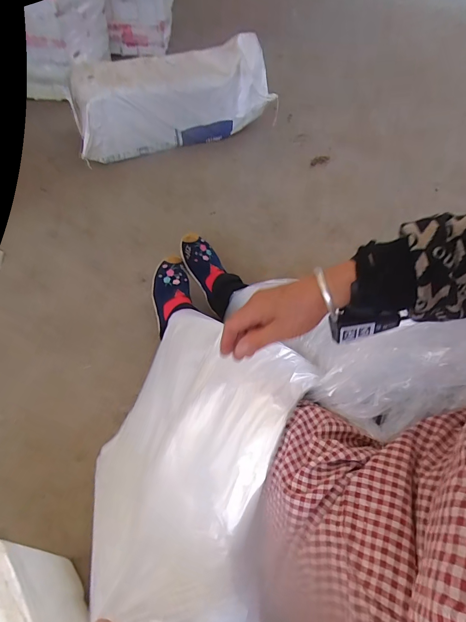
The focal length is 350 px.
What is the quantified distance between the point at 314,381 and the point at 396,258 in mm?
205

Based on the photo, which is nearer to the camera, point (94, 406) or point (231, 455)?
point (231, 455)

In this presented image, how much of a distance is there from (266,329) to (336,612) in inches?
10.48

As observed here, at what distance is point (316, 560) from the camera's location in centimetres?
33.4

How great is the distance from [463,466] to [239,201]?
1225 millimetres

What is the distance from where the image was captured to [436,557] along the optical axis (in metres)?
0.20

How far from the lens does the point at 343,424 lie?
0.42 meters

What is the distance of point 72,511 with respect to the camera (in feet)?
2.09

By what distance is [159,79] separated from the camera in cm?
127.9

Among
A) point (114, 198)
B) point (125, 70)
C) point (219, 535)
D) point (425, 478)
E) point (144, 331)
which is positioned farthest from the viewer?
point (125, 70)

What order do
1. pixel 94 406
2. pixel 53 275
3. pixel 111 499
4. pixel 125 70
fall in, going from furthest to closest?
pixel 125 70 > pixel 53 275 > pixel 94 406 > pixel 111 499

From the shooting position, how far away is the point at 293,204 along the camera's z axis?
4.335ft

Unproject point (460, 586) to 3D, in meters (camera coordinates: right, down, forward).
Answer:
(0.111, 0.134, 0.171)

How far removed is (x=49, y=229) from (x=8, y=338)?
412mm

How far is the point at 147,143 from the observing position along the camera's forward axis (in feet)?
4.73

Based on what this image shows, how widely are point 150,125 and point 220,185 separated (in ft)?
1.22

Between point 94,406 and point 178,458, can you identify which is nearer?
point 178,458

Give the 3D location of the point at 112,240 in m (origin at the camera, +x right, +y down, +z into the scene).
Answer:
(-0.382, -0.225, 1.117)

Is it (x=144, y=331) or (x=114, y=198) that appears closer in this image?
(x=144, y=331)

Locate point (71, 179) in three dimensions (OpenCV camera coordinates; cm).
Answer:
(-56.1, -45.6, 122.1)

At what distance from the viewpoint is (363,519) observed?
328mm

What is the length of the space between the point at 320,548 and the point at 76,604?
380 millimetres

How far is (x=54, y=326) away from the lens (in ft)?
2.87
